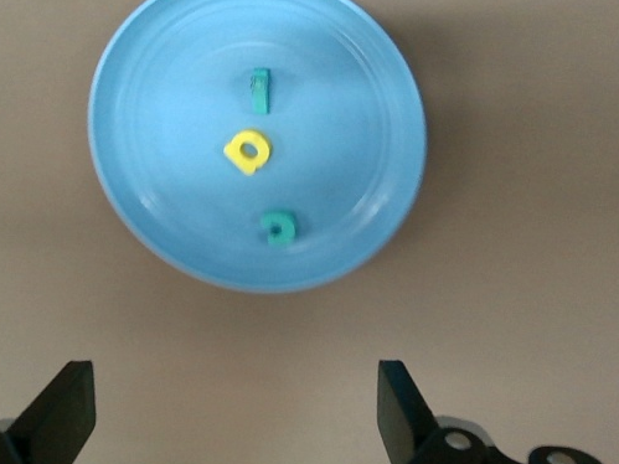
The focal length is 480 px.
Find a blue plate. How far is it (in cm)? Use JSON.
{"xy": [342, 127], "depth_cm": 28.5}
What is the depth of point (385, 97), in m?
0.268
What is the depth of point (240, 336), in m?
0.370
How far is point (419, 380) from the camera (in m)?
0.365
